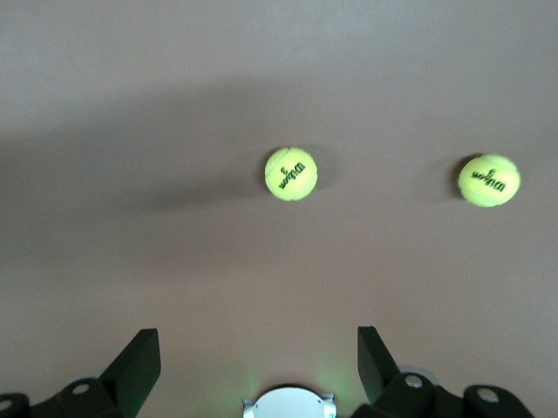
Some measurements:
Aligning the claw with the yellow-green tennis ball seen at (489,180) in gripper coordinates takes 275 millimetres to the right and 67 millimetres up.
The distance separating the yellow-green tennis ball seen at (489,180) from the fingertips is 387 millimetres.
